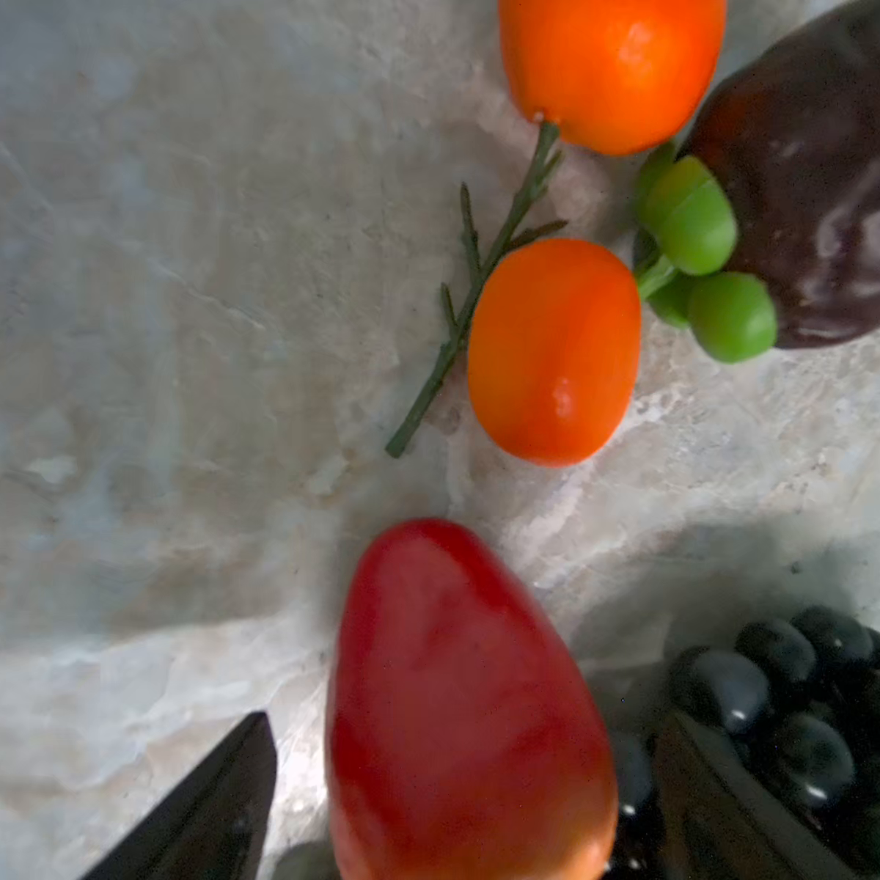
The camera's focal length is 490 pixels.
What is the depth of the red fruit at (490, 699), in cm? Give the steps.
Actual span ≈ 5.1 cm
Opposite edges: (328, 699), (592, 699)
Apparent span = 592 - 328 = 264 px
Depth = focal length * actual span / apparent span = 490 * 5.1 / 264 = 9.5 cm
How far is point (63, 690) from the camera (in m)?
0.107
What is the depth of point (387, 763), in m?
0.085
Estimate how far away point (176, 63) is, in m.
0.098
